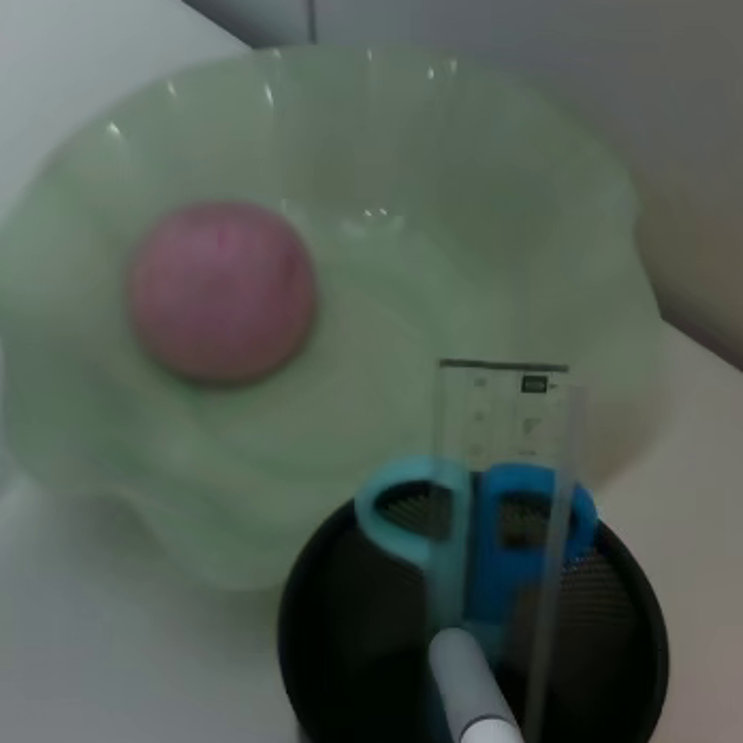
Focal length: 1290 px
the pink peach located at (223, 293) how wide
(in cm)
Approximately 6.4 cm.
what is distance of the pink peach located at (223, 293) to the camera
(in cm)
Approximately 41.6 cm.
